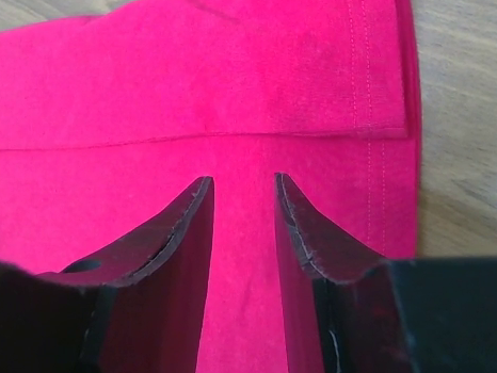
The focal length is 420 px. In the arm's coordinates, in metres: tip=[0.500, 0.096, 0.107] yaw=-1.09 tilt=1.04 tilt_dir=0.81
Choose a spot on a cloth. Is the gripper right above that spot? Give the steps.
Cloth: at (61, 130)
Going straight down, the gripper lands at: (316, 175)
Gap right in the picture ≈ -0.194 m
Gap up in the picture ≈ 0.032 m
Picture right, in the arm's axes = (cos(yaw), sin(yaw)) = (cos(-1.09), sin(-1.09)) = (0.462, -0.887)
Picture up, in the arm's axes = (-sin(yaw), cos(yaw)) = (0.887, 0.462)
Move = gap right × picture right + gap up × picture up = -0.194 × (0.462, -0.887) + 0.032 × (0.887, 0.462) = (-0.061, 0.187) m
New position = tip + move = (0.500, 0.096) + (-0.061, 0.187) = (0.439, 0.283) m
Length of the move = √((-0.061)² + 0.187²) = 0.197 m
Lined up (within 0.02 m)? 0.197 ≥ 0.02, so no
